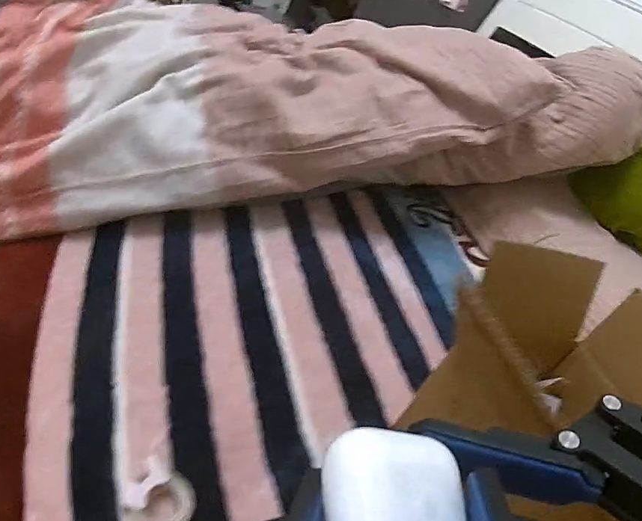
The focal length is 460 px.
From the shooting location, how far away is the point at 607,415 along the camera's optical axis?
0.399 feet

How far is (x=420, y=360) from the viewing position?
1.336 feet

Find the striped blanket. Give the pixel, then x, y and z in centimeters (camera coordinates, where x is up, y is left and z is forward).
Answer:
(28, 454), at (-10.7, 19.4, 23.1)

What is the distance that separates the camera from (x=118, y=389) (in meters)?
0.294

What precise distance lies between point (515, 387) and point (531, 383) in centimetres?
1.9

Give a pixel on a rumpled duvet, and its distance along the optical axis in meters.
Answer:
(178, 103), 0.433 meters

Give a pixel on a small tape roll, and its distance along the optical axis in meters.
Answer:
(159,499), 0.239 meters

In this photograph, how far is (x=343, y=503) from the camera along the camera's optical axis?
88 millimetres

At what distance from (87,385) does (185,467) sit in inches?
3.73

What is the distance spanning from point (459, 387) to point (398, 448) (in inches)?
6.82

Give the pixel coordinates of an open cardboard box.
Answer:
(552, 335)

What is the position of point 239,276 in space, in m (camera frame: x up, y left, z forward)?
(-0.013, 0.077, 0.427)

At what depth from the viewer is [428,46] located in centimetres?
54.3

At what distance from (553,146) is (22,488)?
2.193ft

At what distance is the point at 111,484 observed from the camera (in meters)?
0.238

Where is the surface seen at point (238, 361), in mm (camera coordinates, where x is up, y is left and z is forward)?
(-76, 65, 347)

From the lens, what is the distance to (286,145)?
0.462 m

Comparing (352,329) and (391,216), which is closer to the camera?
(352,329)

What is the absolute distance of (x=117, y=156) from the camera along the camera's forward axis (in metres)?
0.400

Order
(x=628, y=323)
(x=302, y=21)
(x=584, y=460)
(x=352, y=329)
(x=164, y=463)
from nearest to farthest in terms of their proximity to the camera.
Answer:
(x=584, y=460) → (x=164, y=463) → (x=628, y=323) → (x=352, y=329) → (x=302, y=21)
